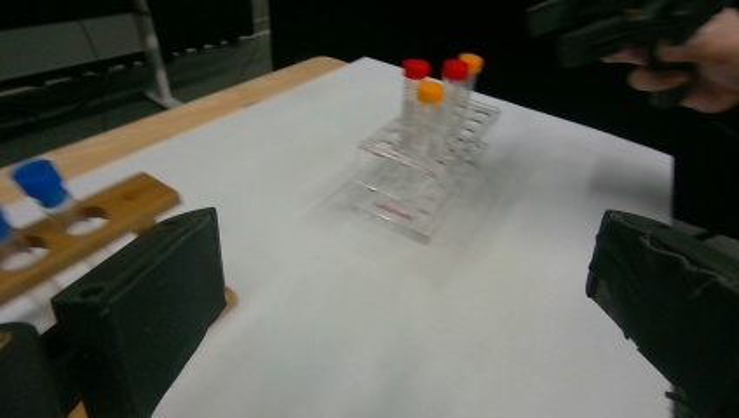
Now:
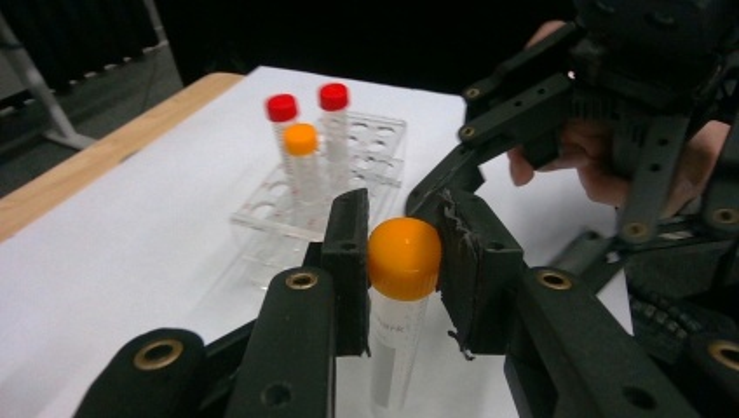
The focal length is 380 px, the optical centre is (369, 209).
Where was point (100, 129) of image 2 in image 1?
[190, 97]
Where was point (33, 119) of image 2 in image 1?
[137, 79]
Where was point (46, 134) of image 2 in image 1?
[146, 93]
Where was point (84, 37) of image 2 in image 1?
[195, 17]
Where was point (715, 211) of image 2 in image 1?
moved
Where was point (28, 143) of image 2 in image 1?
[130, 97]
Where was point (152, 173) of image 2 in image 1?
[273, 117]
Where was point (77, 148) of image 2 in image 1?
[169, 109]
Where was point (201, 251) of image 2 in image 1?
[311, 179]
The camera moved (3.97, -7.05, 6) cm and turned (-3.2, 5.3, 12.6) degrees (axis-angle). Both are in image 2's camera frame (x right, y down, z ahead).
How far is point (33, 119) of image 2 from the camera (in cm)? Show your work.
Same point in image 1: (137, 79)
Lens distortion: small
With the camera's turn undone = (137, 79) rotated by (3.2, -5.3, -12.6) degrees = (53, 108)
Disparity in x = 53 - 33 = 20 px
Pixels from centre = 53 - 369 = -316 px
Depth = (focal length · move right - pixels from centre · move ahead) / disparity = (380 · 3.97 - (-316) · 6) / 20 = (1508.6 - (-1896)) / 20 = 3404.6 / 20 = 170.2 cm
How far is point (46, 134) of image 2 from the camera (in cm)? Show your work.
Same point in image 1: (146, 93)
Lens distortion: small
With the camera's turn undone = (146, 93) rotated by (3.2, -5.3, -12.6) degrees = (67, 121)
Disparity in x = 67 - 46 = 21 px
Pixels from centre = 67 - 369 = -302 px
Depth = (focal length · move right - pixels from centre · move ahead) / disparity = (380 · 3.97 - (-302) · 6) / 21 = (1508.6 - (-1812)) / 21 = 3320.6 / 21 = 158.1 cm
